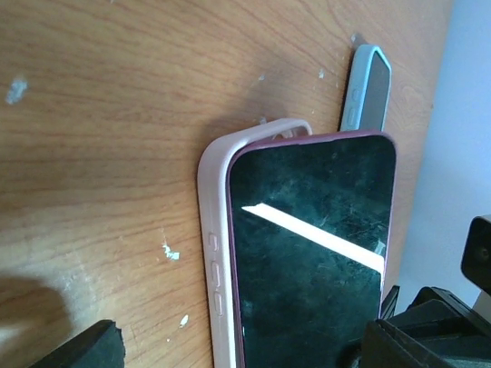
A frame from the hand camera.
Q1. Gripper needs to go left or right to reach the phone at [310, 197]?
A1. Right.

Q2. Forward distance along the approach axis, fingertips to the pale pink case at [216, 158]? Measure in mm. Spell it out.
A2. Forty-eight millimetres.

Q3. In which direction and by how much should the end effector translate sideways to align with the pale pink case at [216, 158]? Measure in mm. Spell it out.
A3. Left nine millimetres.

